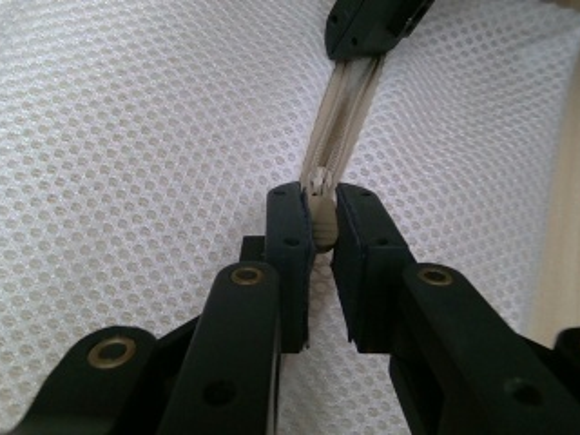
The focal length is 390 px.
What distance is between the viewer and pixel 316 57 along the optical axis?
0.144m

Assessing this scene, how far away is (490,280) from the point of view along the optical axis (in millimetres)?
133

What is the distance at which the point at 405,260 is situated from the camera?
0.078m

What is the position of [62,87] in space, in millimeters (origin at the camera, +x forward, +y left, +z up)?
(126, 73, 42)

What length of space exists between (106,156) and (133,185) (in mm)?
13

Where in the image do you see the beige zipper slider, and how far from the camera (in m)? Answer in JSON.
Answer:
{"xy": [323, 225], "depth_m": 0.103}

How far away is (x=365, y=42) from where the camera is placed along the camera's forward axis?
130mm

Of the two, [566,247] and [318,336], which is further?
[566,247]

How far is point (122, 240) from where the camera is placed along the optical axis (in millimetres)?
117

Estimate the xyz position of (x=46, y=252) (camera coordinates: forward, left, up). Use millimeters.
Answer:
(113, 70, -10)

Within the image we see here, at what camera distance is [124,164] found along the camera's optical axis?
12.3 centimetres

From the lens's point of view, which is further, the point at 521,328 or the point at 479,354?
the point at 521,328

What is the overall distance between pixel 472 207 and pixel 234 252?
0.277ft

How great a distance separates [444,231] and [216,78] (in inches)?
3.71

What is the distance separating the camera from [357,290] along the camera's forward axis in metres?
0.081

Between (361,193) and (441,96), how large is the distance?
7.2 cm

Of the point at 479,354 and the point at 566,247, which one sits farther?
the point at 566,247

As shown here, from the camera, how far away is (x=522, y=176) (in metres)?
0.145
